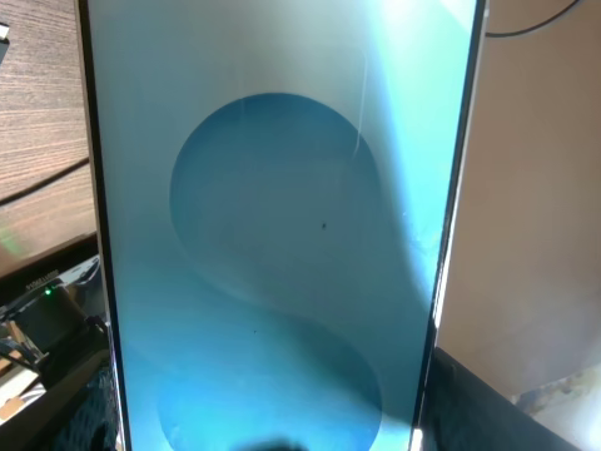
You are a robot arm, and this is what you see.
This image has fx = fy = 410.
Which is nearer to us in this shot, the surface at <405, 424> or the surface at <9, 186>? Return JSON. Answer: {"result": "surface at <405, 424>"}
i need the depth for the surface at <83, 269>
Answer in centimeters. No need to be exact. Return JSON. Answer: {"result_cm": 49}
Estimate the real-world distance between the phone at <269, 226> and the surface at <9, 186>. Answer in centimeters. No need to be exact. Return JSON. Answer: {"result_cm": 26}
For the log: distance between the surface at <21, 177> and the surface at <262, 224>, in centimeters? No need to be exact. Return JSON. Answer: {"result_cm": 26}
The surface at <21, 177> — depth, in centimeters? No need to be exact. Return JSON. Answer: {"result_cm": 26}
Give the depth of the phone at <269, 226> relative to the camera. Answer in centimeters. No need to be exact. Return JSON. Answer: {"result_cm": 8}
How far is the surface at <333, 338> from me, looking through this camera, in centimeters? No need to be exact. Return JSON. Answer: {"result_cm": 9}
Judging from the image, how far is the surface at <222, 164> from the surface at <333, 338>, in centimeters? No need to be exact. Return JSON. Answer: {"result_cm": 4}
